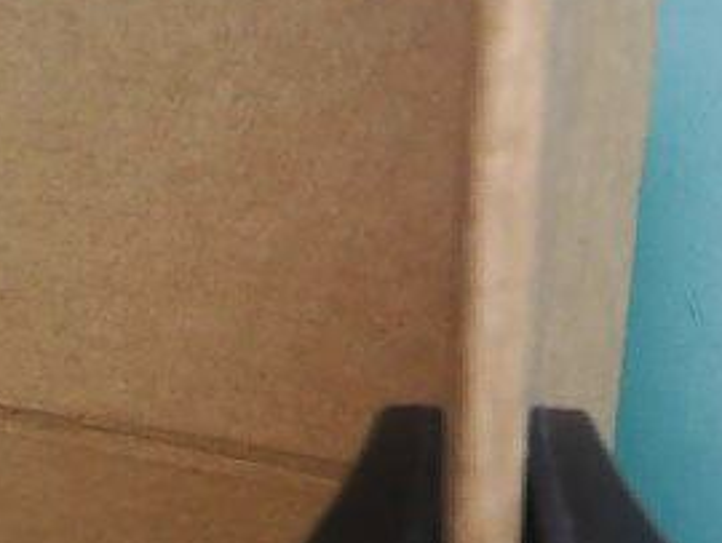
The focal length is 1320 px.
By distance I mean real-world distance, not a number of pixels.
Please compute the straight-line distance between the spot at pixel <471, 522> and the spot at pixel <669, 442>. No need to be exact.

around 26cm

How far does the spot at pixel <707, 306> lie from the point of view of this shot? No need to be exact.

around 35cm

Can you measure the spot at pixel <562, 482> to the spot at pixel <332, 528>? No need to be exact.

around 2cm

